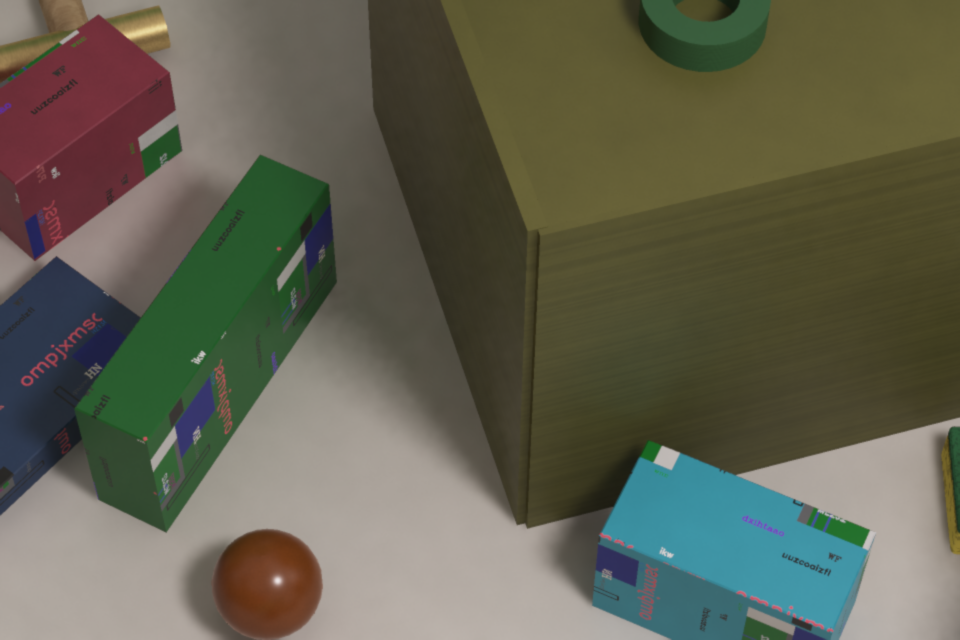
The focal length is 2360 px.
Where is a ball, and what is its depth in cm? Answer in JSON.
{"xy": [267, 584], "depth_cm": 117.9}
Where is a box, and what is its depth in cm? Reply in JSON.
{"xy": [209, 343], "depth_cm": 121.0}
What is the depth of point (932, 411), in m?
1.28
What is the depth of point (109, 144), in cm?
133.7
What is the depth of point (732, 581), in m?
1.15
